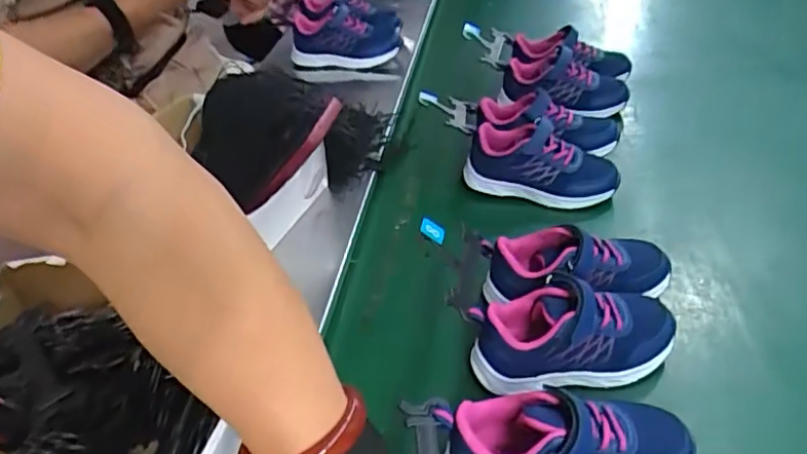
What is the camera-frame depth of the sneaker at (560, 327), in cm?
51.3
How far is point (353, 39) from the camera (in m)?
0.905
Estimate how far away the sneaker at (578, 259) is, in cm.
56.7
